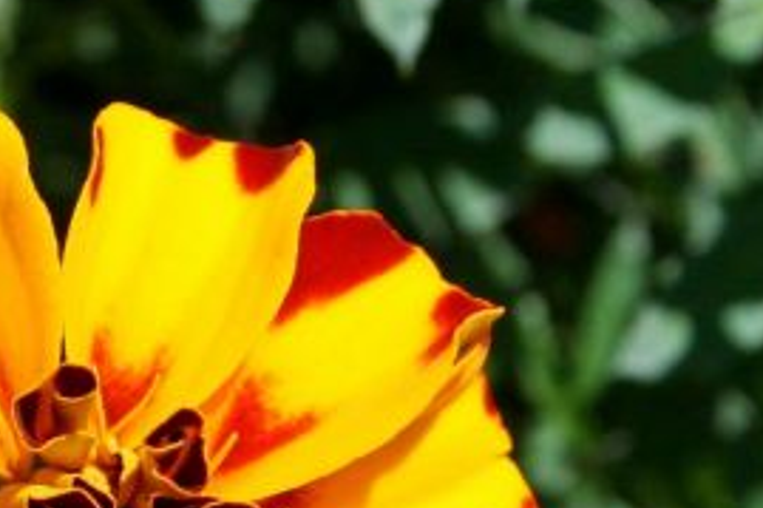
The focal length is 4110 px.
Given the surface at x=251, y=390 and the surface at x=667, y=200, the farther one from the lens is the surface at x=667, y=200.
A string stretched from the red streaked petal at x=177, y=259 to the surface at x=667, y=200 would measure 8.3 centimeters.
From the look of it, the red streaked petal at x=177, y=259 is 18.1 centimeters from the camera.
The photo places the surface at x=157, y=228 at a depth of 18.1 centimeters.
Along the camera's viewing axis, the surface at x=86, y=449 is 17.9 centimeters out.
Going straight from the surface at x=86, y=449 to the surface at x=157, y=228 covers 1.1 centimeters.
